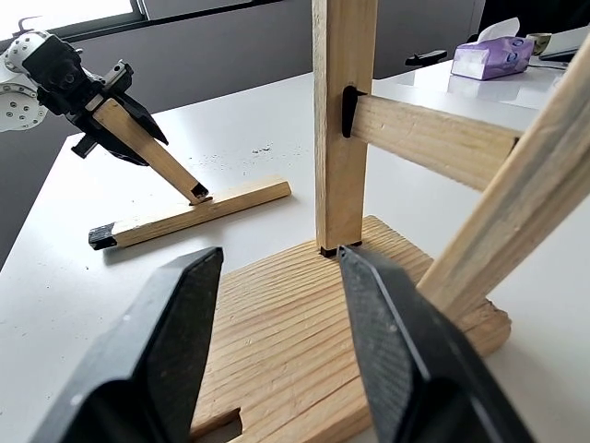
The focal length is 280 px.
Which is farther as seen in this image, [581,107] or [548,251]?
[548,251]

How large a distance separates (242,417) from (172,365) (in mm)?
102

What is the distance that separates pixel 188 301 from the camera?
75 millimetres

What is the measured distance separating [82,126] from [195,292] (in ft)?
0.957

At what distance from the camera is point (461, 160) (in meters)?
0.119

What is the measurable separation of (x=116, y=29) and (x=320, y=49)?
1.213 metres

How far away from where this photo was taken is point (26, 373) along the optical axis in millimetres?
211

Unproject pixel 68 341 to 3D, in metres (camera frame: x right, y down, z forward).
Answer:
(-0.181, 0.086, 0.229)

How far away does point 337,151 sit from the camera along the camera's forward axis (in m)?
0.192

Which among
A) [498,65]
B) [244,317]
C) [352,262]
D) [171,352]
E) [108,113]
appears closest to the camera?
[171,352]

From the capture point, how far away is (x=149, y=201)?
15.33 inches

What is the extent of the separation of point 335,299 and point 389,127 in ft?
0.369

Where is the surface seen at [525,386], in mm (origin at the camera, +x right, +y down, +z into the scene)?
(132, 84, 156)

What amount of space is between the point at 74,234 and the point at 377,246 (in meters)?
0.366

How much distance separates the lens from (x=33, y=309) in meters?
0.263

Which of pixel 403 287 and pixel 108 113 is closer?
pixel 403 287

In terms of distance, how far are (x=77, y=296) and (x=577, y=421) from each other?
0.376m

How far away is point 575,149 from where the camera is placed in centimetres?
7.8

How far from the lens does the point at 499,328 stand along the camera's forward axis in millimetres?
168

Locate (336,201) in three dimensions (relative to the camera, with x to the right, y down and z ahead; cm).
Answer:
(3.5, -2.7, 21.1)

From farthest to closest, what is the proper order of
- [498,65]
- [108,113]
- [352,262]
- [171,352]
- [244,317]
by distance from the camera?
1. [498,65]
2. [108,113]
3. [244,317]
4. [352,262]
5. [171,352]

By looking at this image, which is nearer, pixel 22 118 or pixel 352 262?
pixel 352 262

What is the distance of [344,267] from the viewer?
3.98 inches
